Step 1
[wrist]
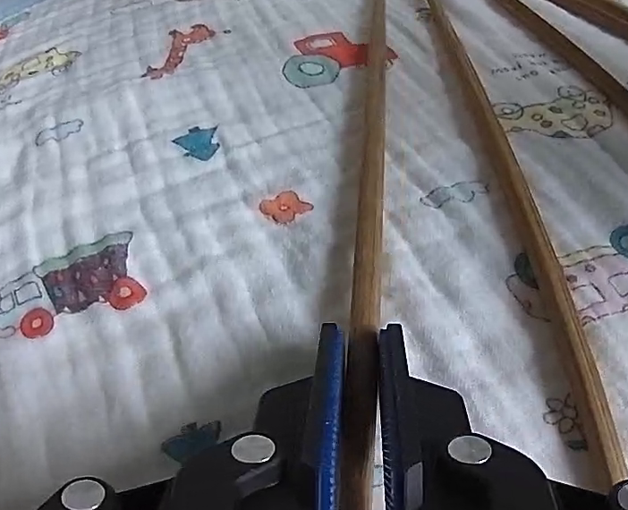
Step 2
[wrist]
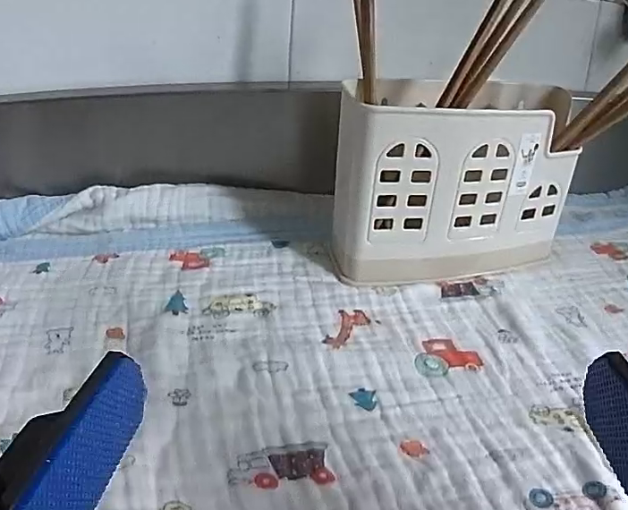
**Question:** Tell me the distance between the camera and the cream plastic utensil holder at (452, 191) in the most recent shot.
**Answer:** about 0.384 meters

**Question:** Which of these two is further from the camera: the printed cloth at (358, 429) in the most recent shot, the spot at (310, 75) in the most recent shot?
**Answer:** the spot at (310, 75) in the most recent shot

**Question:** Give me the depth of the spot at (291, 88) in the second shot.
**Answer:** about 0.471 meters

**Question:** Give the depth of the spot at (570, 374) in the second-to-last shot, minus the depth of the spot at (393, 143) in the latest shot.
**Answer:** -0.235 meters

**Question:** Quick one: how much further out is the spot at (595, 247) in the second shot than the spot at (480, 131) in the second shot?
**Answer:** about 0.118 meters

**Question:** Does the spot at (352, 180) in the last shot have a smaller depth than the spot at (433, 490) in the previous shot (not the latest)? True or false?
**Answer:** false

